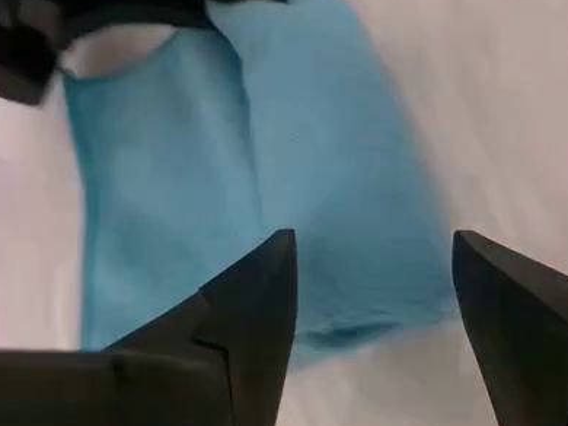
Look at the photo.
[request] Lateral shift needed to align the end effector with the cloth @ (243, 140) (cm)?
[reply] left by 5 cm
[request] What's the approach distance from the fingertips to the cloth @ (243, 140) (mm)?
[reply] 77 mm
